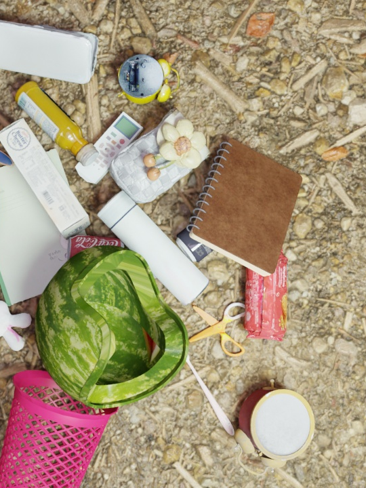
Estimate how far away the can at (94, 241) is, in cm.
112.1
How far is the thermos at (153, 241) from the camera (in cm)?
111.2
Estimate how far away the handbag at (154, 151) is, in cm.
111.1
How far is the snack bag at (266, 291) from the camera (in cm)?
111.1
